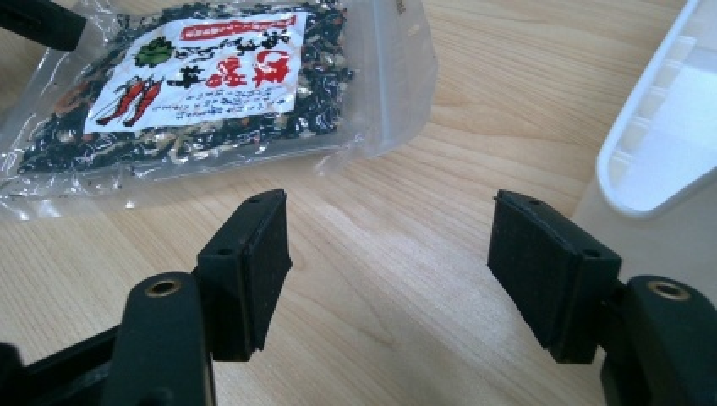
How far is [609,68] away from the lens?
213mm

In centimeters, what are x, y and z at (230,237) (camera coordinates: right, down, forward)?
(-2.6, 0.7, 7.6)

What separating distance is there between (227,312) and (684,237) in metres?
0.109

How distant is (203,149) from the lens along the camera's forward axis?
17.9 cm

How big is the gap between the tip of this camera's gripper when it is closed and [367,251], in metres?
0.050

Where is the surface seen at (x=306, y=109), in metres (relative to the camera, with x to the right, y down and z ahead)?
(-0.026, -0.047, 0.185)

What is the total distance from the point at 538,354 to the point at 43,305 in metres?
0.204

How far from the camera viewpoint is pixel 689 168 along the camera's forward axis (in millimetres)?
169

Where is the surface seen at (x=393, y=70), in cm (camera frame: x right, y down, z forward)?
(2.2, -8.2, 22.8)

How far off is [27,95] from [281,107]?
18.4 cm

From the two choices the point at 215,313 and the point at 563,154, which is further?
the point at 563,154

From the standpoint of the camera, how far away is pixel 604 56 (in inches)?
8.63

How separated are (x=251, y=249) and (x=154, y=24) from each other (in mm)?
243

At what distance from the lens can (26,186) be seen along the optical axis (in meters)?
0.196

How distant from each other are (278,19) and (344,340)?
0.630ft

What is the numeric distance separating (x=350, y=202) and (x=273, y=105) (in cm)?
6.5

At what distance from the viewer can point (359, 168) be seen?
18.6cm

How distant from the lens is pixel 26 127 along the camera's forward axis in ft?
0.725

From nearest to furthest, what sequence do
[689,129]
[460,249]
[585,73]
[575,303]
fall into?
[575,303], [460,249], [689,129], [585,73]

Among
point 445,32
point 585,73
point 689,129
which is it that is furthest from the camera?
point 445,32

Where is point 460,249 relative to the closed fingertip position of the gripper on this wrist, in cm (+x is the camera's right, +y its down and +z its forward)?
(3.5, 1.3, 4.4)

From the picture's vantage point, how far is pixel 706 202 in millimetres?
79

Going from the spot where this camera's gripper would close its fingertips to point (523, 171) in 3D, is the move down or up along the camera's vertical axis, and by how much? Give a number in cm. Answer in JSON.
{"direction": "up", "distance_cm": 2.2}

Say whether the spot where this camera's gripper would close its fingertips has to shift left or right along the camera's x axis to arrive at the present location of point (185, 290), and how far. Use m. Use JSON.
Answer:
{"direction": "left", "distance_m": 0.040}

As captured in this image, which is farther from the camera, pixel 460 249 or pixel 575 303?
pixel 460 249

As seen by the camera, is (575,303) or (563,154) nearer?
(575,303)

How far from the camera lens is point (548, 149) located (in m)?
0.183
